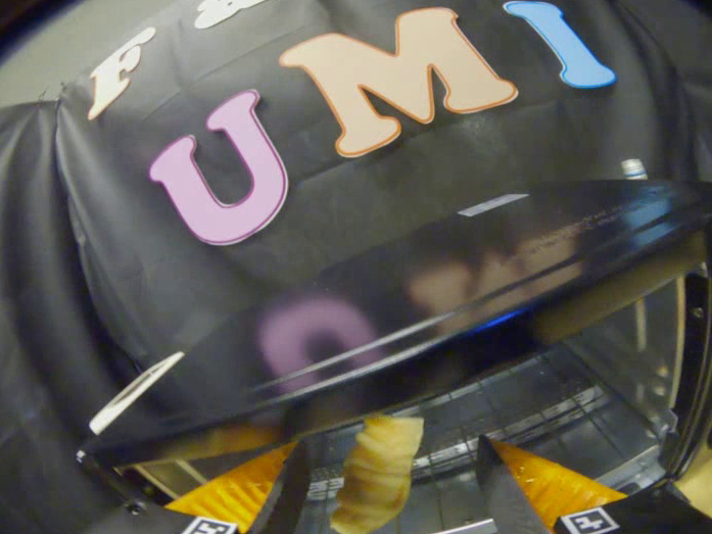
<question>The spot at (562, 257) — depth? A rough figure will do. Use a full sentence.</question>
<answer>The distance from the camera to the spot at (562, 257) is 8 cm.</answer>
<question>30 cm: is the spot at (614, 323) farther than that from the camera?</question>
<answer>nope</answer>
<question>Quick one: depth of the spot at (634, 358)? A rough figure will do. Use a full sentence.</question>
<answer>Seen from the camera, the spot at (634, 358) lies at a depth of 12 cm.</answer>
<question>depth check: the spot at (173, 229) vs the spot at (270, 514), which is farther
Use a full sentence.</question>
<answer>Between the spot at (270, 514) and the spot at (173, 229), the one that lies farther from the camera is the spot at (173, 229).</answer>
<question>Find the distance between the spot at (437, 320) and the camera. A rough figure will do. Use a full sentence.</question>
<answer>Relative to the camera, the spot at (437, 320) sits at a depth of 8 cm.</answer>
